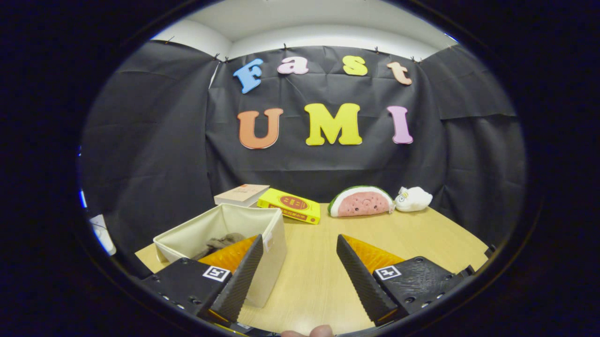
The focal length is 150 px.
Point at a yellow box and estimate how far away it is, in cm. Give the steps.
Location: (301, 208)
Opposite edges: (261, 196), (320, 215)
Span in the image = sqrt((320 - 261)**2 + (215 - 196)**2) = 62 px
Real span ~ 26.1 cm
Distance from the camera = focal length * real span / span in the image = 150 * 26.1 / 62 = 63.1 cm
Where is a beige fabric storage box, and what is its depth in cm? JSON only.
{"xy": [228, 219], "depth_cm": 38.5}
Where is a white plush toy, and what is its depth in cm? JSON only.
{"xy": [413, 199], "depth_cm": 56.5}
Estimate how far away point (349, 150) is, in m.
0.914
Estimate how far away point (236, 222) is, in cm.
37.8
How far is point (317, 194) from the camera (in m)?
0.961
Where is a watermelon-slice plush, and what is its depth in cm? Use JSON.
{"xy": [363, 200], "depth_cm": 61.3}
